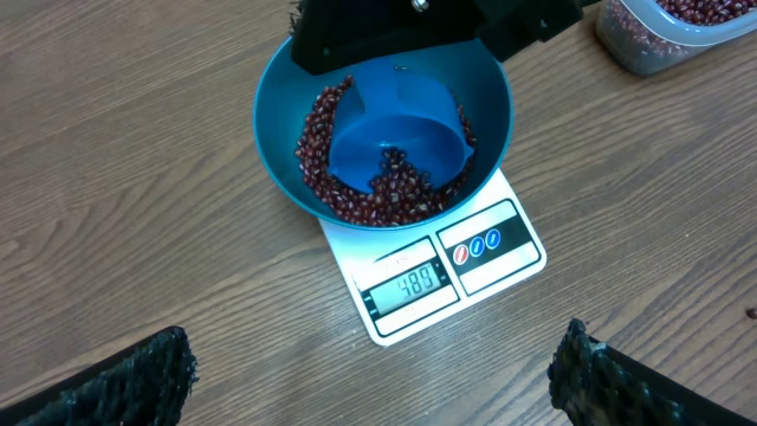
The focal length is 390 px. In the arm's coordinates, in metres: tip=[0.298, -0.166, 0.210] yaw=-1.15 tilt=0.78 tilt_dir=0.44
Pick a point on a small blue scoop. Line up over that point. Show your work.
Small blue scoop: pixel (398, 107)
Where the gripper would land: (385, 346)
Offset right in the picture ≈ 0.008 m
Offset up in the picture ≈ 0.129 m
Picture right, in the arm's axes = (cos(yaw), sin(yaw)) = (cos(-1.15), sin(-1.15)) = (0.408, -0.913)
Picture up, in the arm's axes = (-sin(yaw), cos(yaw)) = (0.913, 0.408)
Move = offset right × picture right + offset up × picture up = 0.008 × (0.408, -0.913) + 0.129 × (0.913, 0.408) = (0.121, 0.045) m
Target = tip + move = (0.298, -0.166) + (0.121, 0.045) = (0.419, -0.121) m
Distance to move = √(0.121² + 0.045²) = 0.129 m
Already lined up (within 0.02 m)? 0.129 ≥ 0.02, so no
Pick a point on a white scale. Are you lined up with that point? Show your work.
White scale: pixel (421, 271)
Where the gripper would land: (385, 346)
Offset right in the picture ≈ 0.029 m
Offset up in the picture ≈ 0.055 m
Picture right, in the arm's axes = (cos(yaw), sin(yaw)) = (cos(-1.15), sin(-1.15)) = (0.408, -0.913)
Picture up, in the arm's axes = (-sin(yaw), cos(yaw)) = (0.913, 0.408)
Move = offset right × picture right + offset up × picture up = 0.029 × (0.408, -0.913) + 0.055 × (0.913, 0.408) = (0.062, -0.004) m
Target = tip + move = (0.298, -0.166) + (0.062, -0.004) = (0.360, -0.170) m
Distance to move = √(0.062² + (-0.004)²) = 0.062 m
Lined up (within 0.02 m)? 0.062 ≥ 0.02, so no
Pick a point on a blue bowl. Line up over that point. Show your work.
Blue bowl: pixel (461, 64)
Where the gripper would land: (385, 346)
Offset right in the picture ≈ 0.057 m
Offset up in the picture ≈ 0.196 m
Picture right, in the arm's axes = (cos(yaw), sin(yaw)) = (cos(-1.15), sin(-1.15)) = (0.408, -0.913)
Picture up, in the arm's axes = (-sin(yaw), cos(yaw)) = (0.913, 0.408)
Move = offset right × picture right + offset up × picture up = 0.057 × (0.408, -0.913) + 0.196 × (0.913, 0.408) = (0.202, 0.028) m
Target = tip + move = (0.298, -0.166) + (0.202, 0.028) = (0.500, -0.138) m
Distance to move = √(0.202² + 0.028²) = 0.204 m
Already lined up (within 0.02 m)? 0.204 ≥ 0.02, so no
